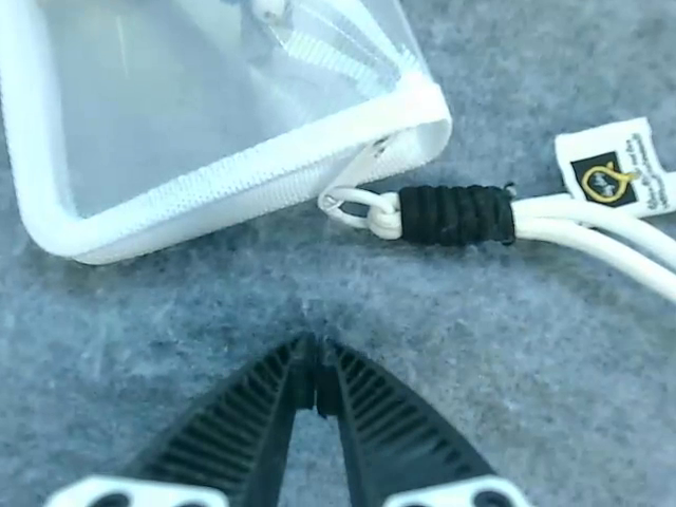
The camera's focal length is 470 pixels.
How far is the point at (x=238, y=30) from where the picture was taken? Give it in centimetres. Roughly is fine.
About 16 cm

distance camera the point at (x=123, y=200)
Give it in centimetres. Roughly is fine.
About 15 cm

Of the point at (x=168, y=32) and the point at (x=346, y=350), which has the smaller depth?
The point at (x=346, y=350)

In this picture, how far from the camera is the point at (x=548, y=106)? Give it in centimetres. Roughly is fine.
About 15 cm

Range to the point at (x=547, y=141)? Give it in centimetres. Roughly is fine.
About 15 cm

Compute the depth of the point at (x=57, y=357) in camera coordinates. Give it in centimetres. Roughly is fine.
About 14 cm

